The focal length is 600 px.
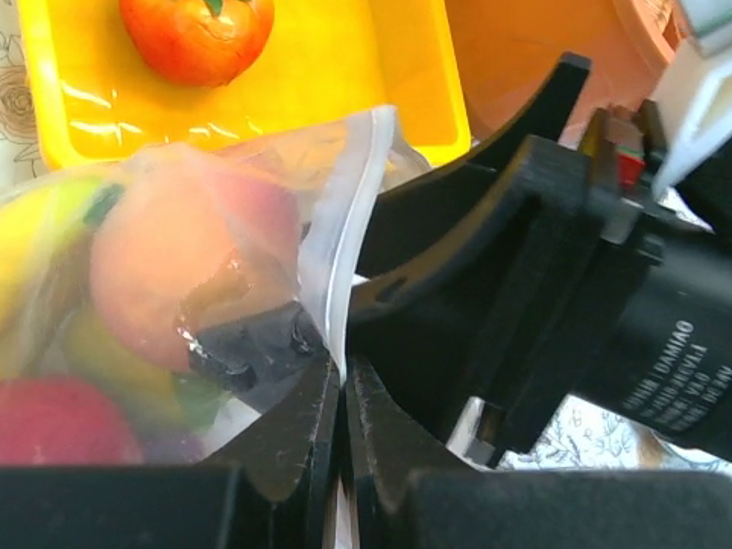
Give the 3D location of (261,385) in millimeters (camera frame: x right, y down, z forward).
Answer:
(-29, 31, 163)

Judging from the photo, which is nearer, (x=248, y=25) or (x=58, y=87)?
(x=58, y=87)

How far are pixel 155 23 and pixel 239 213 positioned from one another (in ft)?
0.567

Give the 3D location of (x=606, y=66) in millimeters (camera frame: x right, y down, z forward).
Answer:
(139, -120, 351)

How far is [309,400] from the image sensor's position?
10.5 cm

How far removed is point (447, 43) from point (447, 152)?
0.072 m

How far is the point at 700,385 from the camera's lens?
144 millimetres

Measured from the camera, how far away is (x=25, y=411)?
182 millimetres

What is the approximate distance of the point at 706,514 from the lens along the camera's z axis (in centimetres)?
3.2

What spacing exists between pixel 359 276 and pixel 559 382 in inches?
4.52

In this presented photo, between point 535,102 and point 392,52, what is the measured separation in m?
0.243

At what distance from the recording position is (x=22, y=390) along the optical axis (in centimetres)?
18.4

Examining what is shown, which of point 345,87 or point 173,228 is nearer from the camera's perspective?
point 173,228

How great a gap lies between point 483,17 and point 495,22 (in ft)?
0.041

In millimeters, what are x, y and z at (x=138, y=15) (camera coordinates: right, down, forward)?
(-111, -126, 288)

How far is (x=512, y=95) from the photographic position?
1.345 feet

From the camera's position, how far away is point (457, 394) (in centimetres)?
14.4

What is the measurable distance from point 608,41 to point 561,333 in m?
0.262

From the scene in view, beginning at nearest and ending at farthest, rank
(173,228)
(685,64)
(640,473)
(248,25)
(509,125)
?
(640,473) → (685,64) → (173,228) → (509,125) → (248,25)

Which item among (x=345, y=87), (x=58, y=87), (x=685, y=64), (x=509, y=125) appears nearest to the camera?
(x=685, y=64)

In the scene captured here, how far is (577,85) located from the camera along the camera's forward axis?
0.621 feet

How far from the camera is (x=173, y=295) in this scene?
0.536 ft

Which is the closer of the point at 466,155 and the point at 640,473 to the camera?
the point at 640,473
